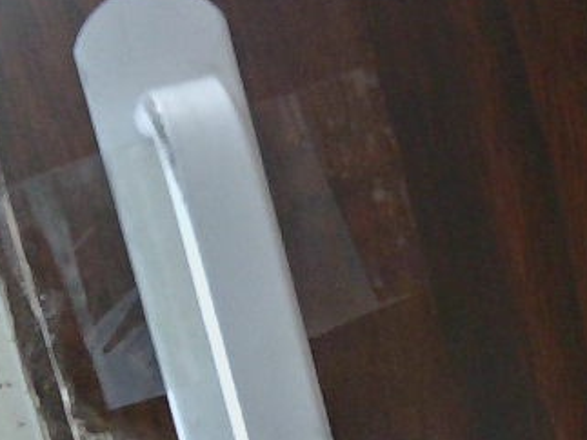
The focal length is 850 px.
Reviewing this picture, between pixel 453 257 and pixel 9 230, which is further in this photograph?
pixel 453 257

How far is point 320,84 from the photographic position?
0.781ft

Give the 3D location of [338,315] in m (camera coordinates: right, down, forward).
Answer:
(0.013, 0.027, 0.236)

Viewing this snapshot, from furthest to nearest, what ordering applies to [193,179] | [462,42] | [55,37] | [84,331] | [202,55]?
1. [462,42]
2. [55,37]
3. [84,331]
4. [202,55]
5. [193,179]

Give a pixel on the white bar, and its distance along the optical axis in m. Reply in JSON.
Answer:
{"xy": [253, 388], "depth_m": 0.135}

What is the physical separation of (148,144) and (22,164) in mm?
74

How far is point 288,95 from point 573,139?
8.3 centimetres

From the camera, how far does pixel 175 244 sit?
161mm

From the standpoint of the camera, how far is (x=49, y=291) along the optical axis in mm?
215

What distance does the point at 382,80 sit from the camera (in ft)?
0.792

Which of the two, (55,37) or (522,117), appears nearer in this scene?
(55,37)

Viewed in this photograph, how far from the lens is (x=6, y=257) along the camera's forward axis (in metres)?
0.219

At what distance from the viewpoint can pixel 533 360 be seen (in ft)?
0.806

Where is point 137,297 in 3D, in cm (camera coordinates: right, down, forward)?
(-3.5, 1.7, 18.9)

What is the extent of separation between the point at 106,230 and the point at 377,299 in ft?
0.264

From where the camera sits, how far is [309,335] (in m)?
0.235

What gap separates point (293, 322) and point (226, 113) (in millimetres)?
35

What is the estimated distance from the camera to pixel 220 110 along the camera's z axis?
0.137m
